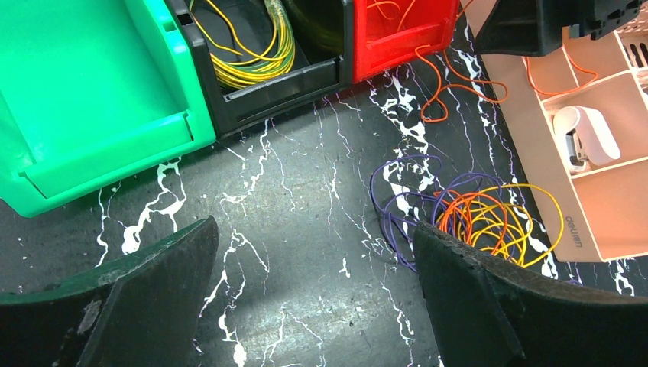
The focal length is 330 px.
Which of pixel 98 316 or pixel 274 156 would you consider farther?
pixel 274 156

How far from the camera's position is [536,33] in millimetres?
240

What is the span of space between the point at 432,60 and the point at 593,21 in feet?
0.490

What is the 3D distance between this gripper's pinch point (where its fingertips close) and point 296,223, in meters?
0.119

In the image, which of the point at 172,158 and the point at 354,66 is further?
the point at 354,66

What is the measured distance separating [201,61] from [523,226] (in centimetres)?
33.6

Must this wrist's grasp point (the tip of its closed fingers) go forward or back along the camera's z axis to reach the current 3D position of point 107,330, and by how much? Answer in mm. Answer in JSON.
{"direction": "back", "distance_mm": 77}

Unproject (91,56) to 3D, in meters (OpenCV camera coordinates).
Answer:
(-0.168, -0.096, 0.241)

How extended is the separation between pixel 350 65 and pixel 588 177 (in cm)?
27.6

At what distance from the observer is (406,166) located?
0.310 metres

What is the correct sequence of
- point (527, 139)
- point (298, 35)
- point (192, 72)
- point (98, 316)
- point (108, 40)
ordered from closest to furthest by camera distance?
point (98, 316)
point (192, 72)
point (108, 40)
point (298, 35)
point (527, 139)

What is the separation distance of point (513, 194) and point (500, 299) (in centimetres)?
31.1

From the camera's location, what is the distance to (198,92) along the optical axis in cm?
20.6

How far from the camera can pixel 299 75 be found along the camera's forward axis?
24.5 cm

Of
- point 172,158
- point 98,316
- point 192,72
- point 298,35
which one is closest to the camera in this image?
point 98,316

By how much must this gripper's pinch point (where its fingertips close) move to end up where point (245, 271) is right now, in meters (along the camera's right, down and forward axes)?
(-0.052, 0.045, 0.098)

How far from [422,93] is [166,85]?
0.237 meters

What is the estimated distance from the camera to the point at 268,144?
0.897 ft

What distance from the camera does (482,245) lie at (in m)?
0.317

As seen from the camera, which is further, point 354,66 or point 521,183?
point 521,183

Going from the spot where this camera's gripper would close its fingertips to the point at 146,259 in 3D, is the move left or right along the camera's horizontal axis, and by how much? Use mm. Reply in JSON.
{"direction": "left", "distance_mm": 48}

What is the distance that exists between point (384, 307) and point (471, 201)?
135 millimetres

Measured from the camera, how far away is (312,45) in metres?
0.283

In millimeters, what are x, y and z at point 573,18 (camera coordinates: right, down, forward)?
(181, -119, 231)

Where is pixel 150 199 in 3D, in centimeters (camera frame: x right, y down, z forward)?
(-12.1, 0.9, 23.8)

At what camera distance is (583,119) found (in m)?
0.318

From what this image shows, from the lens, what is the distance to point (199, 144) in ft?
0.740
